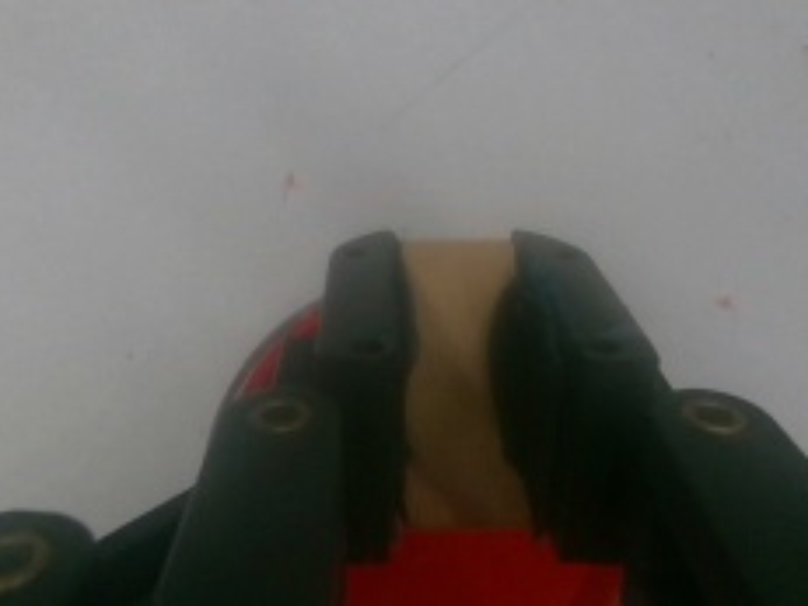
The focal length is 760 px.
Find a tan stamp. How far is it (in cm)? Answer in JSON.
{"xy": [456, 383], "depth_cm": 9.5}
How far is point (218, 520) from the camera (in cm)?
6.1
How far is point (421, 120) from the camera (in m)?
0.179
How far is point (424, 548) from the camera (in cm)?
12.9
